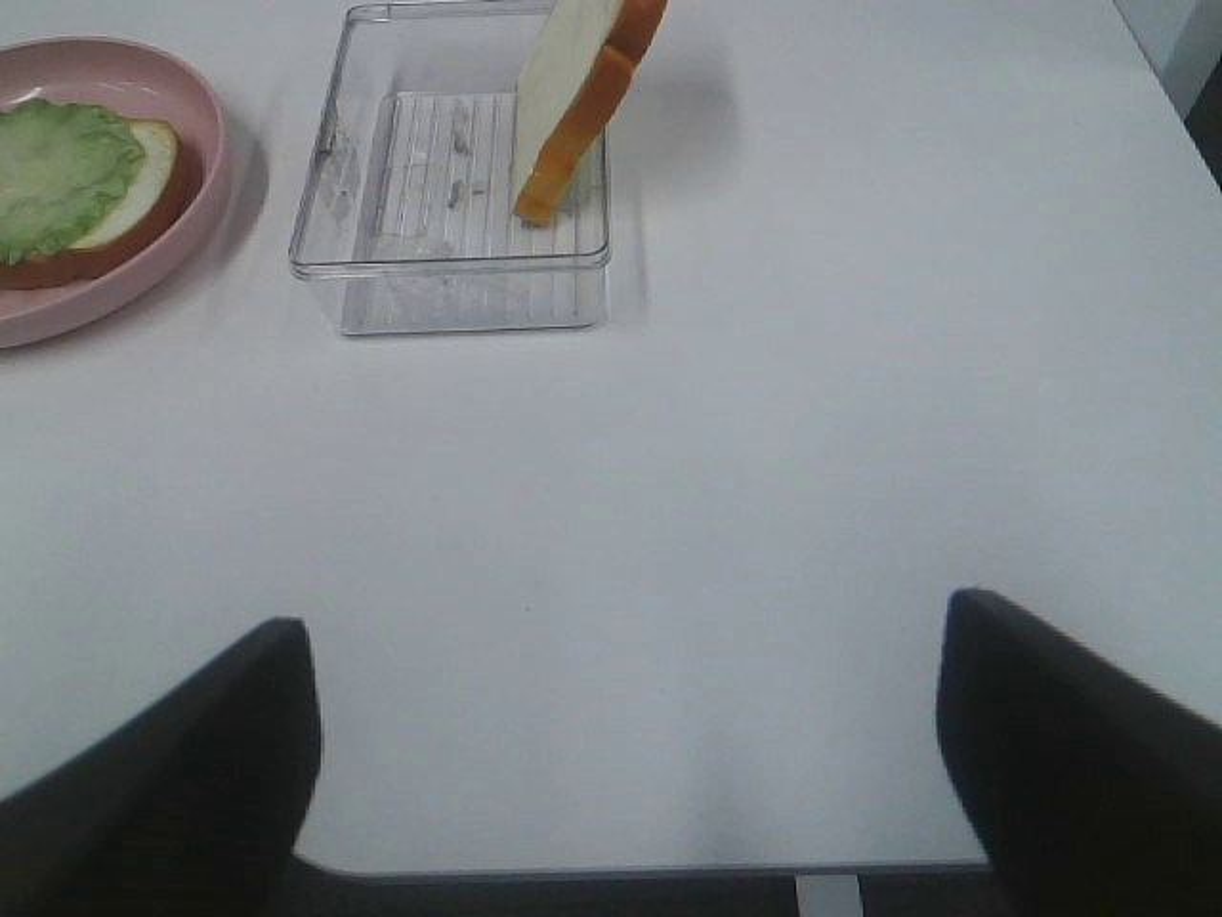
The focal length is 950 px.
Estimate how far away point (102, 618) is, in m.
0.358
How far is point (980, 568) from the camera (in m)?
0.359
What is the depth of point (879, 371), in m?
0.413
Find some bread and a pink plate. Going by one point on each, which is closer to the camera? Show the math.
Bread: at (155, 199), depth ~ 45.1 cm
Pink plate: at (134, 77), depth ~ 51.4 cm
Depths: 45.1 < 51.4
Answer: bread
